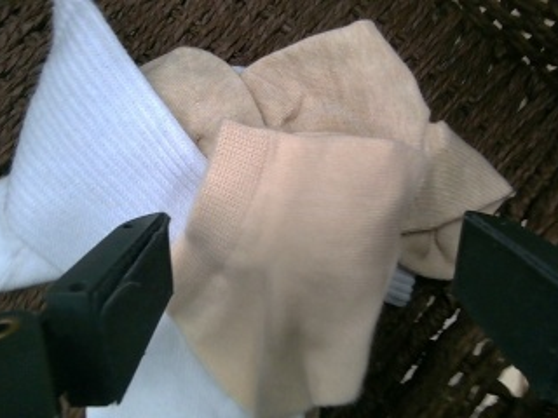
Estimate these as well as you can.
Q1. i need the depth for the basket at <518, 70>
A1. About 0.181m.

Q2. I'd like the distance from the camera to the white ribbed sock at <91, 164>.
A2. About 0.126m.

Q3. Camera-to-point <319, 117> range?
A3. About 0.152m.

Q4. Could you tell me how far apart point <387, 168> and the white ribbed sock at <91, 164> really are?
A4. About 0.096m.

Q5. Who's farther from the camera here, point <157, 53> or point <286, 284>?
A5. Point <157, 53>.

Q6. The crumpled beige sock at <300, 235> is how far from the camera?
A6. About 0.112m.

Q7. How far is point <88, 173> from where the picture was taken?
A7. About 0.126m.

